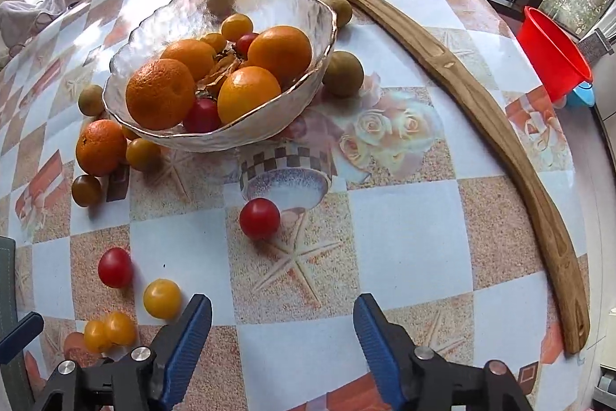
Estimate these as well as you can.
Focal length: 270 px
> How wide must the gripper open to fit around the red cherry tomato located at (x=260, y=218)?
2.0 cm
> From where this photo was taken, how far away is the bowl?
13.2 cm
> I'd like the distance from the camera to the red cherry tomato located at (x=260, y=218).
12.6 cm
